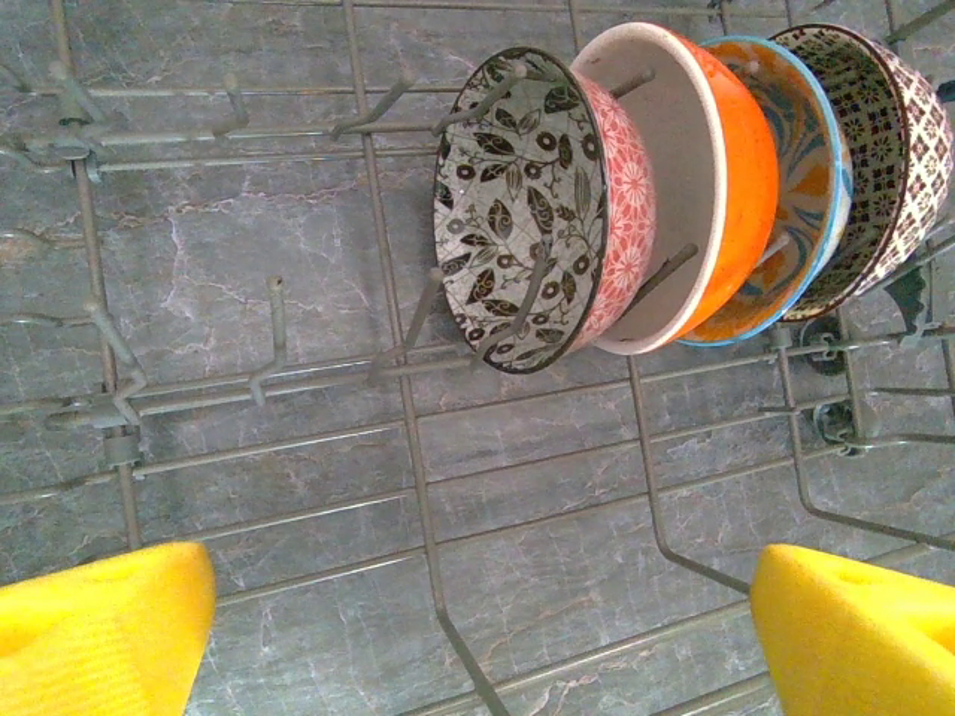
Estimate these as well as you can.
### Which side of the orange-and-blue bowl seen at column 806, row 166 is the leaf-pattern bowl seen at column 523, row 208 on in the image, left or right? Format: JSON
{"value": "left"}

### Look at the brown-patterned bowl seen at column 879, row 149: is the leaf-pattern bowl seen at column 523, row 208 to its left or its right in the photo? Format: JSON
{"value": "left"}

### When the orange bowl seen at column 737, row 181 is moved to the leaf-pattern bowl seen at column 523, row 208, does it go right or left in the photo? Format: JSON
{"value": "left"}

